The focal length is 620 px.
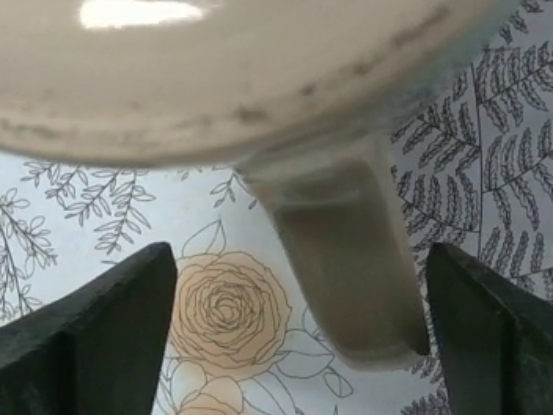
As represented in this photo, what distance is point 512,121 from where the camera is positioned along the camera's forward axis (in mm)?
167

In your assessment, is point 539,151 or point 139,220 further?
point 139,220

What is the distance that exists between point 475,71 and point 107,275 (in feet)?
0.364

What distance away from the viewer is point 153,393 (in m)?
0.134

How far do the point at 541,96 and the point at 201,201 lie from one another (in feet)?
0.332

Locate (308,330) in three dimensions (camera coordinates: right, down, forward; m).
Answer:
(0.010, 0.037, 0.186)

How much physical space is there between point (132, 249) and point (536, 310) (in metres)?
0.127

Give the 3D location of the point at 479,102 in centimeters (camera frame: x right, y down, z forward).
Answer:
(5.7, -2.9, 16.8)

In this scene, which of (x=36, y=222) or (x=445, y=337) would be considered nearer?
(x=445, y=337)

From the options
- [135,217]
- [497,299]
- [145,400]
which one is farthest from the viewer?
[135,217]

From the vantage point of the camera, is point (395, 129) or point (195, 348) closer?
point (395, 129)

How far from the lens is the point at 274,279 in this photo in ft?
0.607

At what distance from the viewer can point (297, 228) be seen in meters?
0.085

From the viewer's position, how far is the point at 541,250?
0.172 metres

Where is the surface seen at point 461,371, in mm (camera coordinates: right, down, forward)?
(36, 32, 118)

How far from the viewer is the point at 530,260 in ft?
0.566

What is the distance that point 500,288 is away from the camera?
10.8cm

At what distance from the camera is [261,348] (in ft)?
0.620

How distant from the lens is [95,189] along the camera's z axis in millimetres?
189

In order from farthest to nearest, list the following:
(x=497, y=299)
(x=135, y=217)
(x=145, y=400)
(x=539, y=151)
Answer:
(x=135, y=217)
(x=539, y=151)
(x=145, y=400)
(x=497, y=299)

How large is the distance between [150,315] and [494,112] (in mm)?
106
